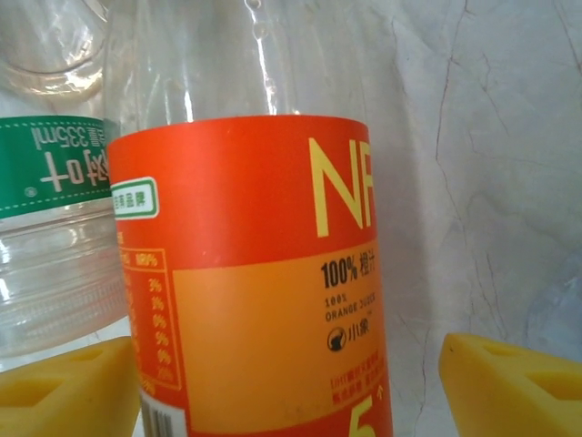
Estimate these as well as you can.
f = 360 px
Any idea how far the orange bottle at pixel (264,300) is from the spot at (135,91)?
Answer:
about 3.4 in
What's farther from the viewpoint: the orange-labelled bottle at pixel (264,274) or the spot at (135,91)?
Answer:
the spot at (135,91)
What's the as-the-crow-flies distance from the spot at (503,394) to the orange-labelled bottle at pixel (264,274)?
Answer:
about 2.1 in
